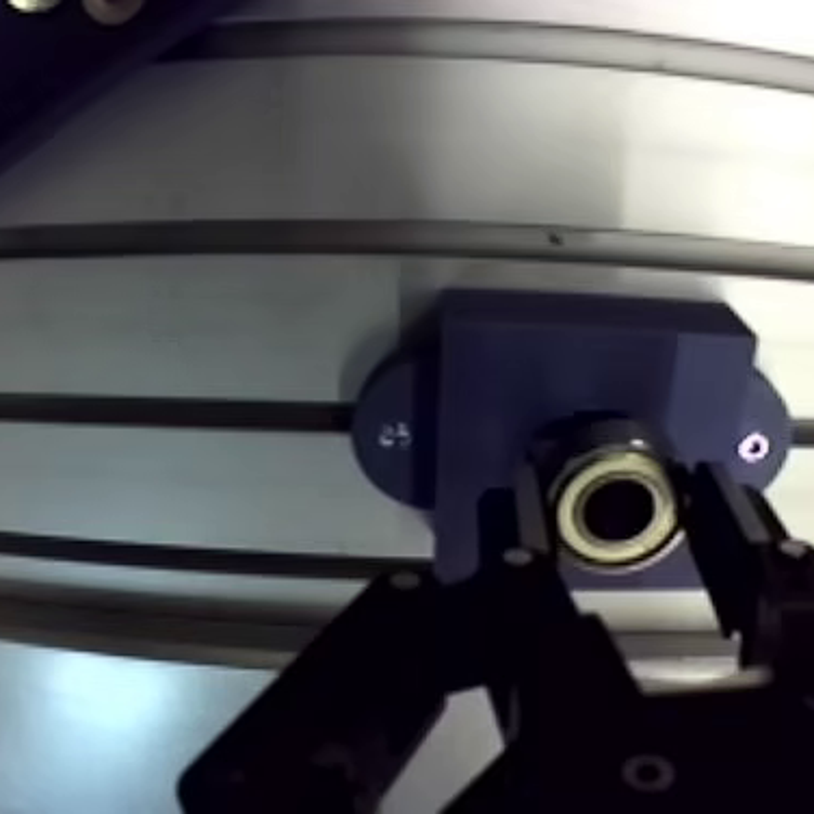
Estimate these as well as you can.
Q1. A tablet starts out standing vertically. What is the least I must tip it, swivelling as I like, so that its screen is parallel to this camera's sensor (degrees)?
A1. 64

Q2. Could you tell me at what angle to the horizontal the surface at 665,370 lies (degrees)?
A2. 6

